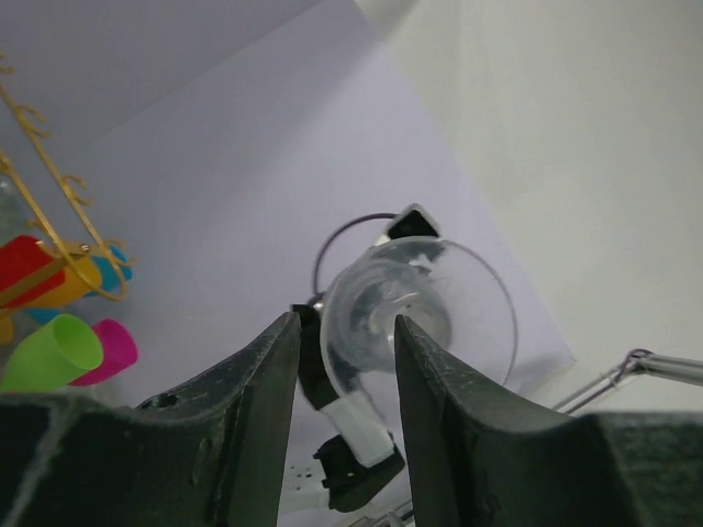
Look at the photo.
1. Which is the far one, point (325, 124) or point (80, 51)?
Point (325, 124)
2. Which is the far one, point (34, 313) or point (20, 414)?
Point (34, 313)
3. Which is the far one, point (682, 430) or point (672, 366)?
Point (672, 366)
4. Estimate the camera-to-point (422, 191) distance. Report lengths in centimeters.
94.8 cm
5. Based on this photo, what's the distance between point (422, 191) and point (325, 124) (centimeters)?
26.1 cm
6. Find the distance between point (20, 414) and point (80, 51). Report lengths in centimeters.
94.7 cm
